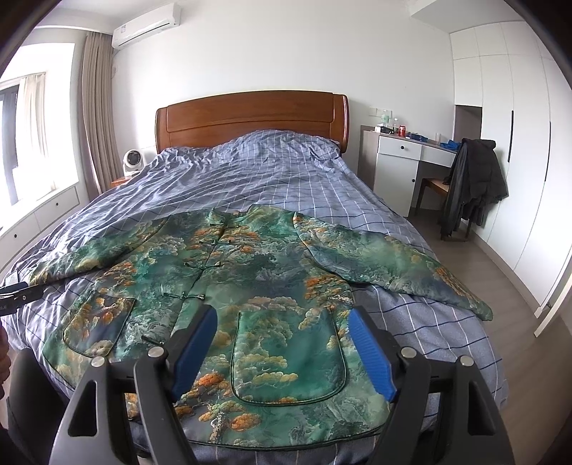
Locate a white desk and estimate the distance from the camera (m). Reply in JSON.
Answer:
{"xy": [404, 157], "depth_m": 1.514}

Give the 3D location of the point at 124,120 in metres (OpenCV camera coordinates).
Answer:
(-1.841, -1.474, 1.740)

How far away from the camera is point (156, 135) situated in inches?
68.74

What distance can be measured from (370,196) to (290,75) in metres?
1.583

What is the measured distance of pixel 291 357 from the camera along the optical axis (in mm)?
242

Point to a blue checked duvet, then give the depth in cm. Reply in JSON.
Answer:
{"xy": [268, 172], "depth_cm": 118.5}

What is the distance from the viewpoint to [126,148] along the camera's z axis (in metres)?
1.926

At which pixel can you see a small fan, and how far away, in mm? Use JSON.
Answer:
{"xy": [132, 161], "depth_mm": 1826}

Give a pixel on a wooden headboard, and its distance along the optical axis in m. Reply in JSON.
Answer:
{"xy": [250, 118], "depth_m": 1.699}

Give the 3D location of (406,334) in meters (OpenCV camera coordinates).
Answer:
(0.190, 0.134, 0.279)

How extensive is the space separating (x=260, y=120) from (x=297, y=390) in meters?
1.982

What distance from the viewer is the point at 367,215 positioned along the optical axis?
618 mm

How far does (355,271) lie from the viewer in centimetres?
39.0

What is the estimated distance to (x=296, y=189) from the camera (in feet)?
2.982

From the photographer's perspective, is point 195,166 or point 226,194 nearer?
point 226,194

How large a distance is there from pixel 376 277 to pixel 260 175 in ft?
2.975

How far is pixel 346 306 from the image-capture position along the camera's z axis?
0.308 m

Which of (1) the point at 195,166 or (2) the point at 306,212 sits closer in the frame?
(2) the point at 306,212

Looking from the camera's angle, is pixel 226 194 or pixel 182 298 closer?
pixel 182 298

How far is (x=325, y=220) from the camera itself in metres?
0.607

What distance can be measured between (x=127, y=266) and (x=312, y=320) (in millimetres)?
420

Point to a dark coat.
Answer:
[472,182]
